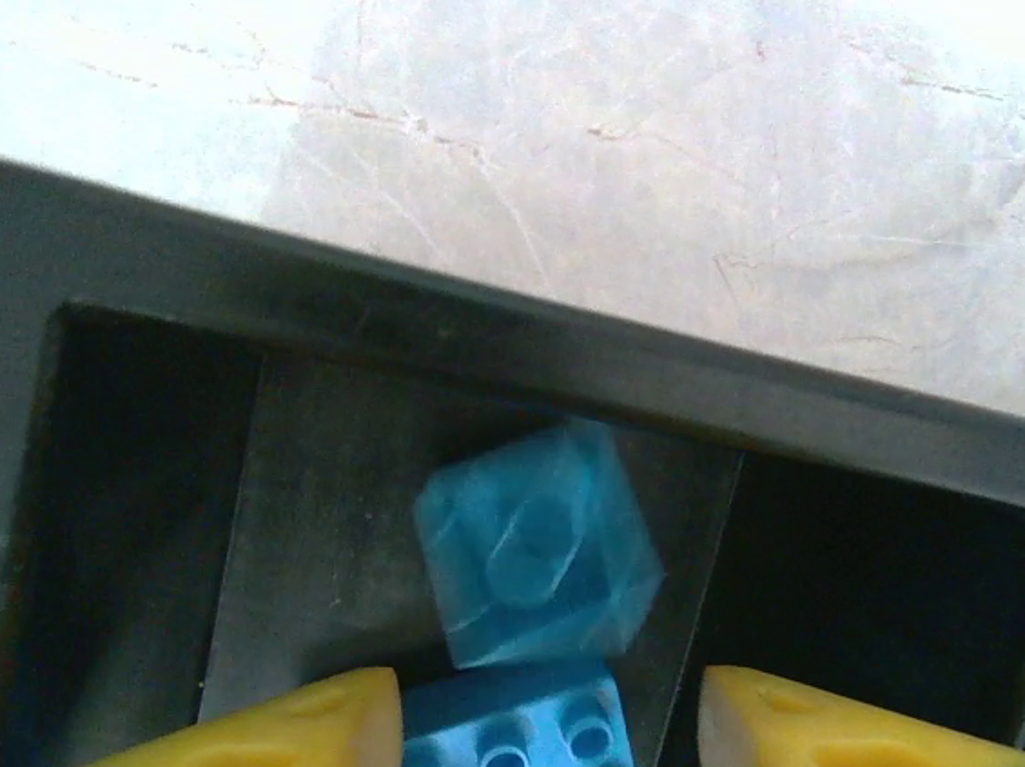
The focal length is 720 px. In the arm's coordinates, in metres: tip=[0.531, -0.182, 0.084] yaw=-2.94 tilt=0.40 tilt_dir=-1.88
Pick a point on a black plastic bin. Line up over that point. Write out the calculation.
Black plastic bin: pixel (519, 345)
Spot straight below the gripper: (503, 605)
Gap right in the image ≈ -0.007 m (measured in the arm's xy plane; from this camera angle, the point appears right of the landing spot)
Gap up in the image ≈ 0.045 m
Image right, in the arm's axes = (cos(yaw), sin(yaw)) = (cos(-2.94), sin(-2.94)) = (-0.980, -0.200)
Image up, in the arm's axes = (-sin(yaw), cos(yaw)) = (0.200, -0.980)
Move = gap right × image right + gap up × image up = -0.007 × (-0.980, -0.200) + 0.045 × (0.200, -0.980) = (0.016, -0.043) m
Goal = tip + move = (0.531, -0.182) + (0.016, -0.043) = (0.547, -0.225) m
Length of the move = √(0.016² + (-0.043)²) = 0.046 m
Lined up to begin with (within 0.02 m)? 0.046 ≥ 0.02, so no
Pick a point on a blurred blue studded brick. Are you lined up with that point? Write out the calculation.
Blurred blue studded brick: pixel (541, 539)
Spot straight below the gripper: (503, 605)
Gap right in the image ≈ 0.008 m
Gap up in the image ≈ 0.012 m
Image right, in the arm's axes = (cos(yaw), sin(yaw)) = (cos(-2.94), sin(-2.94)) = (-0.980, -0.200)
Image up, in the arm's axes = (-sin(yaw), cos(yaw)) = (0.200, -0.980)
Move = gap right × image right + gap up × image up = 0.008 × (-0.980, -0.200) + 0.012 × (0.200, -0.980) = (-0.005, -0.013) m
Goal = tip + move = (0.531, -0.182) + (-0.005, -0.013) = (0.526, -0.195) m
Length of the move = √((-0.005)² + (-0.013)²) = 0.014 m
Lined up (within 0.02 m)? 0.014 < 0.02, so yes
